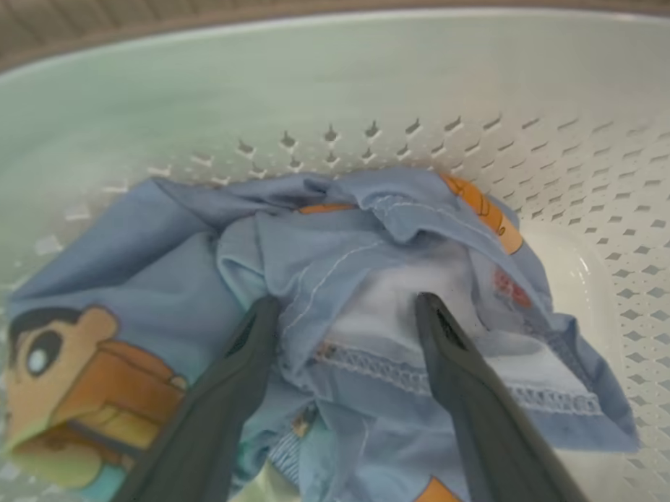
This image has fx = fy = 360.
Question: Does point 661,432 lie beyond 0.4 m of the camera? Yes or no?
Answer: No.

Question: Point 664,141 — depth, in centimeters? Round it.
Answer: 10

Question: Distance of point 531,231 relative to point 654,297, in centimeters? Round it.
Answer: 6

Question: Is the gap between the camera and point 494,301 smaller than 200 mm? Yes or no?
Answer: Yes.

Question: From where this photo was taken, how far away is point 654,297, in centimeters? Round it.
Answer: 15

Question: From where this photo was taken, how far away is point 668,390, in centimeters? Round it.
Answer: 15

